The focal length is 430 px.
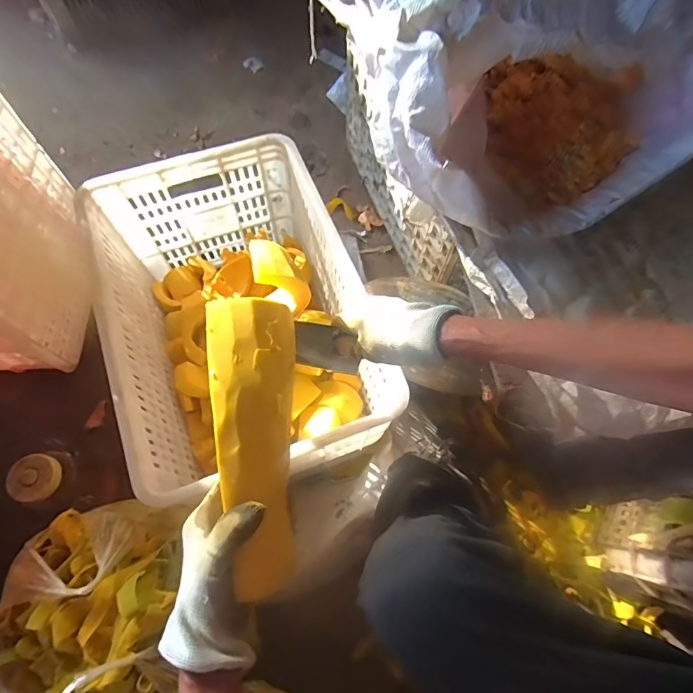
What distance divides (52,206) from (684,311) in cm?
95.2

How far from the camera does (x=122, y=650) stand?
467 millimetres

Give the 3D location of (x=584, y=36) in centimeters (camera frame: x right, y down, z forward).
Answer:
(24.9, -32.3, 44.6)

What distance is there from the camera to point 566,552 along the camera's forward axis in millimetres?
696

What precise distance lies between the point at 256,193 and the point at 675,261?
0.645 m

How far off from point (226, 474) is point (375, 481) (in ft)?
1.440

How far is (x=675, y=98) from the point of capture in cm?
49.3

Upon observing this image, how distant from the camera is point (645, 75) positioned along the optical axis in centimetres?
53.7

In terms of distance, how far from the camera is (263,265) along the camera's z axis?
0.385 m

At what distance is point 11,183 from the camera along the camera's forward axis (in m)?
0.649

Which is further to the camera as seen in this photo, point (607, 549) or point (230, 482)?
point (607, 549)

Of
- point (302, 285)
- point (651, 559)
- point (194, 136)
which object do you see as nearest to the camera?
point (302, 285)

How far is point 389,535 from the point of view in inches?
14.28

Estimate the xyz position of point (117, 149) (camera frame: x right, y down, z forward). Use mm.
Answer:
(-532, -458, 994)

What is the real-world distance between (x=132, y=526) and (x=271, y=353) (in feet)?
1.150

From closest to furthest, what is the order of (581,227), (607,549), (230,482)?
(230,482) < (581,227) < (607,549)

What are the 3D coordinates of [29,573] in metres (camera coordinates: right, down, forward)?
(-0.365, 0.261, 0.492)

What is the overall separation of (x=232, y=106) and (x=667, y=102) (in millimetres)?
899

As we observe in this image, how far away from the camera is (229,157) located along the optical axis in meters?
0.687

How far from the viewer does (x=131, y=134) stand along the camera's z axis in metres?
1.007

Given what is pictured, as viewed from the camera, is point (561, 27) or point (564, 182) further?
point (564, 182)

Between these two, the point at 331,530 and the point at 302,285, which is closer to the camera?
the point at 302,285

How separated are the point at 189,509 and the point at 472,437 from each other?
0.499m
